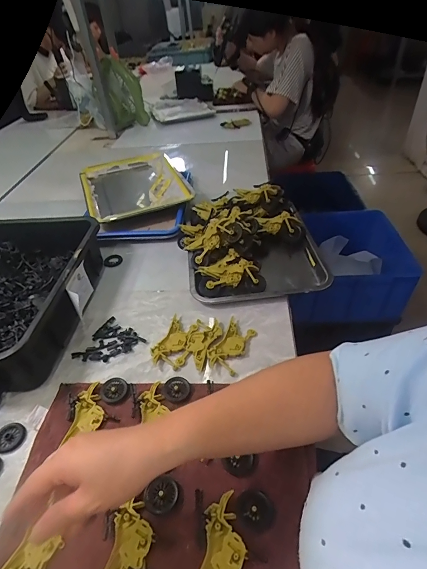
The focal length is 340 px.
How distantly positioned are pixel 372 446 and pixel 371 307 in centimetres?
108.2

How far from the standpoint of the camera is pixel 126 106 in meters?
1.49

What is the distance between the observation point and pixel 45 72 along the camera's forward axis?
219.1cm

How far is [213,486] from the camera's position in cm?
37.4

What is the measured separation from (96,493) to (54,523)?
0.04m

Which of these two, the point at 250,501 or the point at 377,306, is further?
the point at 377,306

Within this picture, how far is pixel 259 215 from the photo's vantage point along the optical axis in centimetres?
79.0

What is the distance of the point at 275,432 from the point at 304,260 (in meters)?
0.46

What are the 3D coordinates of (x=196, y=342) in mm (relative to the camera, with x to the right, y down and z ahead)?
(-27, 93, 537)

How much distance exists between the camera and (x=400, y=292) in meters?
1.18

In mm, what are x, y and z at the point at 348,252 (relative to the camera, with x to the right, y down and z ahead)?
(577, -137, 1436)

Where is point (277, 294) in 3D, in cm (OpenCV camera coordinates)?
(11.3, 1.8, 59.6)

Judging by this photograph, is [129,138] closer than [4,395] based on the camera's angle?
No

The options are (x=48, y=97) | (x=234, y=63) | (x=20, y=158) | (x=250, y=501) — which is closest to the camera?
(x=250, y=501)

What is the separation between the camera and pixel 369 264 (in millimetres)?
1387

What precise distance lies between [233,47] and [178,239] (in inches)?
64.64

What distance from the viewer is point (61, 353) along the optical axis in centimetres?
54.4

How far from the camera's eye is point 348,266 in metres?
1.37

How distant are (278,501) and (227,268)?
0.38m

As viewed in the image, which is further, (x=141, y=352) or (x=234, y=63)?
(x=234, y=63)

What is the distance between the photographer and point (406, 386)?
0.26 meters

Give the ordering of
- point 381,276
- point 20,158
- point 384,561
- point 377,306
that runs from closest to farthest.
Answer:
point 384,561
point 381,276
point 377,306
point 20,158

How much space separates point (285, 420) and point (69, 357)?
379mm
